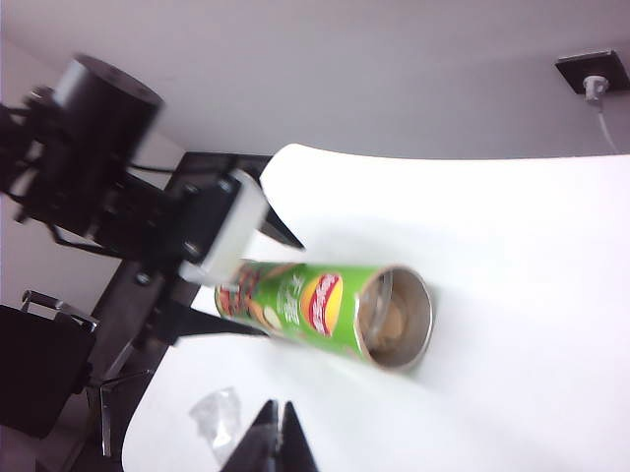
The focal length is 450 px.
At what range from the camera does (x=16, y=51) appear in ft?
8.06

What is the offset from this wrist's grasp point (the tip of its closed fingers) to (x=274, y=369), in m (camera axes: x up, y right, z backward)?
(-0.090, -0.035, -0.327)

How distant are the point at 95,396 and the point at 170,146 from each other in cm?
172.1

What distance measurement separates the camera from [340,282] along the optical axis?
0.986 feet

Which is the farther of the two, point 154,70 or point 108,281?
point 108,281

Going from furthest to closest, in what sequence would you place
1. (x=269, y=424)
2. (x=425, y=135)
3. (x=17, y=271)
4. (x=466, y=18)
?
(x=17, y=271), (x=425, y=135), (x=466, y=18), (x=269, y=424)

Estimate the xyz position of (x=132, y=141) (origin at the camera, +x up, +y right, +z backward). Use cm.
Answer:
(6.3, -12.6, -30.1)

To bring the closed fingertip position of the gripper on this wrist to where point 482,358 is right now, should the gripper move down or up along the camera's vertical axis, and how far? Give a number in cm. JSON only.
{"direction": "down", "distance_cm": 3.9}

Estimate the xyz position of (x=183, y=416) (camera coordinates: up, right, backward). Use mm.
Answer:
(-205, -154, -505)

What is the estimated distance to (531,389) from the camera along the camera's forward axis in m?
0.25

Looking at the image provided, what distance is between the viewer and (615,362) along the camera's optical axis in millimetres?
223

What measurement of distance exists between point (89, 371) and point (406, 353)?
7.679 feet

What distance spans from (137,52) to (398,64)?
1.24m

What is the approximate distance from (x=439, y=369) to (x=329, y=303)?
0.08 m

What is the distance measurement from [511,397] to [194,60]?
5.101ft

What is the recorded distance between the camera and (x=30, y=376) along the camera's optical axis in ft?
6.13

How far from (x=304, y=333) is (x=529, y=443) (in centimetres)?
15.6

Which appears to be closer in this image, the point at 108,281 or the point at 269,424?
the point at 269,424

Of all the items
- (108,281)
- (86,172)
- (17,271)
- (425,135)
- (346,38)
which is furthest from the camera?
(108,281)

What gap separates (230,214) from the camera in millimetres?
277

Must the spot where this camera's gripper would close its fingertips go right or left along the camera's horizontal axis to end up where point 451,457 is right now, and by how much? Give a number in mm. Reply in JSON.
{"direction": "right", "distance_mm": 85}

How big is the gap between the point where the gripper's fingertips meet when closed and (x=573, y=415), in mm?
196

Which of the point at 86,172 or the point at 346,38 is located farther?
the point at 346,38

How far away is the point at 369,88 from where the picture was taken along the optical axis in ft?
3.67

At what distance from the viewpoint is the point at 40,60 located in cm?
253.2

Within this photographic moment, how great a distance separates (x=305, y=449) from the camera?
81mm

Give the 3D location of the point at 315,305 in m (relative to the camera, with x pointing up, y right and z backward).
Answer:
(-0.049, -0.004, -0.309)
